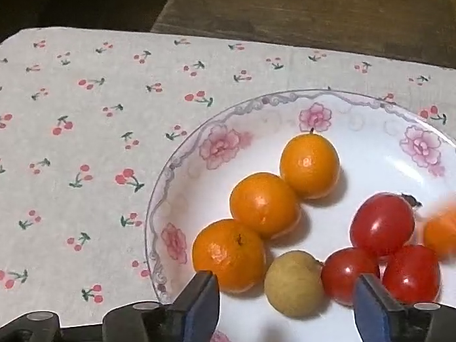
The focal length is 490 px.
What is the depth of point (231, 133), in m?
0.275
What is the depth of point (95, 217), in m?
0.261
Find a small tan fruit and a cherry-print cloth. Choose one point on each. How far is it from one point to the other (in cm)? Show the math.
Small tan fruit: pixel (292, 280), depth ≈ 21.8 cm
Cherry-print cloth: pixel (16, 209), depth ≈ 25.6 cm
Difference in the image plane ≈ 16.4 cm
Depth difference = 25.6 − 21.8 = 3.8 cm
Distance = √(difference in the image plane² + depth difference²) = √(16.4² + 3.8²) = 16.8 cm
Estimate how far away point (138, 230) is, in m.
0.260
